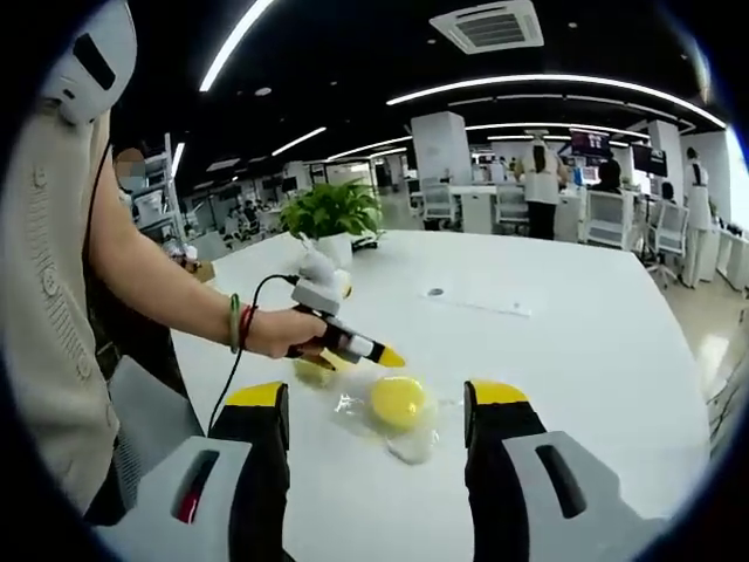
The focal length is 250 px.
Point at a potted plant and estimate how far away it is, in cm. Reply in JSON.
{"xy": [329, 213], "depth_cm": 82.0}
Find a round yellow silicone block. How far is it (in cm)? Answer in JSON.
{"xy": [396, 397], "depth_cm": 29.4}
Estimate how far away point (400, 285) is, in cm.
70.7
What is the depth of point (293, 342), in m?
0.290
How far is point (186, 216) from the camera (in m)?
4.535
